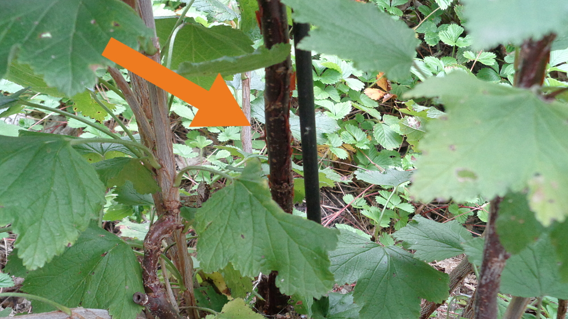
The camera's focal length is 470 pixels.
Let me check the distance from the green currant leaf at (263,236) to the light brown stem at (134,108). roughly 4.5 inches
